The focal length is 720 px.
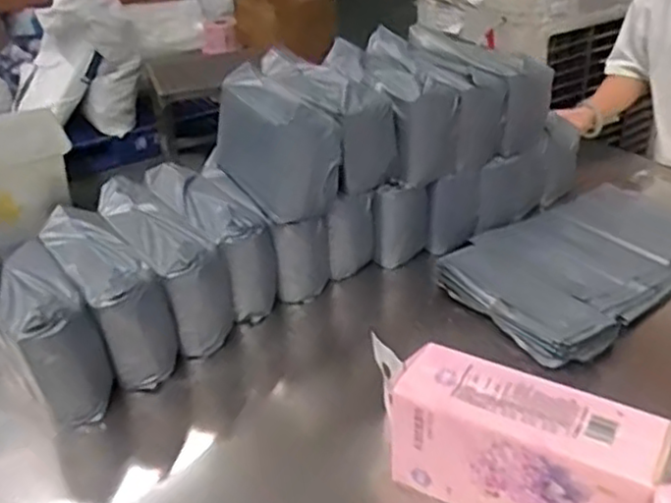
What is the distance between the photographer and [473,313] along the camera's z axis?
3.337ft

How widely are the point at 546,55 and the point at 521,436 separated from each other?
4.217ft

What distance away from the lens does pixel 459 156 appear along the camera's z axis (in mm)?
1137

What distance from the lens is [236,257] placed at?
38.95 inches

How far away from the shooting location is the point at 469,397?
706mm

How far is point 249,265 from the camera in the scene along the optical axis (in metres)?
1.006

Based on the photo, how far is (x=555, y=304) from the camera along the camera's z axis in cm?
100.7

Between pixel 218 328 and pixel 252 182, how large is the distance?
228mm

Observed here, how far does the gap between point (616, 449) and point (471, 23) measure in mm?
1368

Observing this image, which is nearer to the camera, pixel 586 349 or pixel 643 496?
pixel 643 496

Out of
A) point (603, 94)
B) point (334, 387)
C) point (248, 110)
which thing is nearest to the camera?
point (248, 110)

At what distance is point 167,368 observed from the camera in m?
0.923

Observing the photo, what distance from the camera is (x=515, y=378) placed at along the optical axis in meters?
0.720

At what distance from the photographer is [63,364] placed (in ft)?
2.589

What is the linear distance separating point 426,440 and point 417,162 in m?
0.499

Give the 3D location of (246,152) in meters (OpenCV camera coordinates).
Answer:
(-0.134, -0.148, 1.081)

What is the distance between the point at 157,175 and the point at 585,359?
2.254 feet

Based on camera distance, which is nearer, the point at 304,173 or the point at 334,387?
the point at 304,173

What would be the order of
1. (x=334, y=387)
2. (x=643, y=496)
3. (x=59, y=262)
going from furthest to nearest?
(x=334, y=387), (x=59, y=262), (x=643, y=496)

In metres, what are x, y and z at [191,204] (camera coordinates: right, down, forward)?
(-0.222, -0.072, 1.106)

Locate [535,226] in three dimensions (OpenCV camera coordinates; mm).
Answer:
(345, -43, 1246)

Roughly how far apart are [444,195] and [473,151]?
0.082 meters

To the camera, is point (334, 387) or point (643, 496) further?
point (334, 387)
